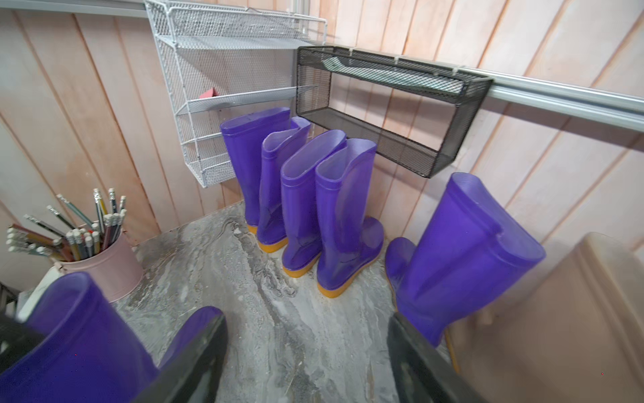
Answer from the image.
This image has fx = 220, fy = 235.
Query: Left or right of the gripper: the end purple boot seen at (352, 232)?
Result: right
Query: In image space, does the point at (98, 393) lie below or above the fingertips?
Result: below
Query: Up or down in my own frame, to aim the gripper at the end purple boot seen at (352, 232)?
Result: down
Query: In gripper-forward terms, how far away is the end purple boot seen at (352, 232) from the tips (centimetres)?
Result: 27.5 centimetres
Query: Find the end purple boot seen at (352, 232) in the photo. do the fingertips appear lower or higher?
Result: lower
